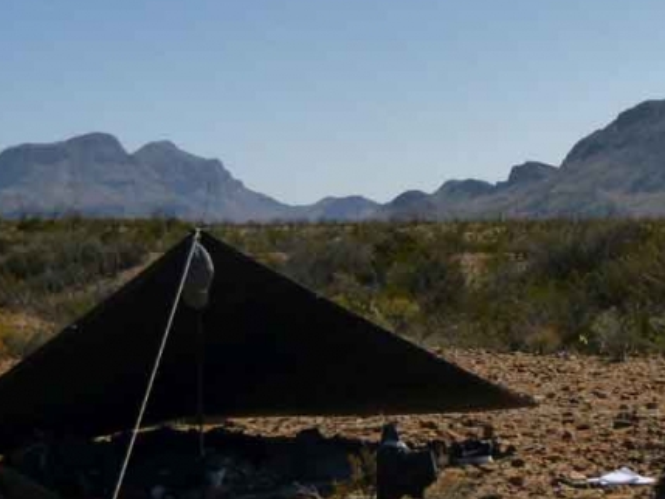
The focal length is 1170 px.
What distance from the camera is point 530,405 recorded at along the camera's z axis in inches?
277

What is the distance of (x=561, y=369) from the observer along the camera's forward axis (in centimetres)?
1045

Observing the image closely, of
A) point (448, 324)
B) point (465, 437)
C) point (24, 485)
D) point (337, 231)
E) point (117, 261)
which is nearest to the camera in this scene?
point (24, 485)

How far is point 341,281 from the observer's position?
63.4 feet

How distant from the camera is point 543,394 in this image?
902cm

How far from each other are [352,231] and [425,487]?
22.5 metres

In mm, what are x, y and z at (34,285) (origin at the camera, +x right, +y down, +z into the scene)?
(-5220, 642, 20684)

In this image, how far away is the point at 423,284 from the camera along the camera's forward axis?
18240mm

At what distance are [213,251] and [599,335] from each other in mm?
6614

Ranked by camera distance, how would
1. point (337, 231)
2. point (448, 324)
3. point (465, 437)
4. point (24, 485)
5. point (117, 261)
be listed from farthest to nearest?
point (337, 231) → point (117, 261) → point (448, 324) → point (465, 437) → point (24, 485)

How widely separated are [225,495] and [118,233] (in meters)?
21.3

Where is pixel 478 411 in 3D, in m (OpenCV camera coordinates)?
(0.92, 1.02, 7.32)

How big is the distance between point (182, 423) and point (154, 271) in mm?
2041

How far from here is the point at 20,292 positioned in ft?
64.1

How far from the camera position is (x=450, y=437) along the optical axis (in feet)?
24.5

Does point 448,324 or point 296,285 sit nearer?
point 296,285

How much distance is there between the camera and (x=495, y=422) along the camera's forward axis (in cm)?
792

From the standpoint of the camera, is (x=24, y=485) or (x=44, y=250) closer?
(x=24, y=485)

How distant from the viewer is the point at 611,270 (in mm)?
16141

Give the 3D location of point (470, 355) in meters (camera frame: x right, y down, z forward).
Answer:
(1.38, 1.06, 11.62)

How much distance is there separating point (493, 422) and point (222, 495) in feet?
7.78

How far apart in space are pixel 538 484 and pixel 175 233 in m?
22.8

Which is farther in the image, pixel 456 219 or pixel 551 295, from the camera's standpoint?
pixel 456 219
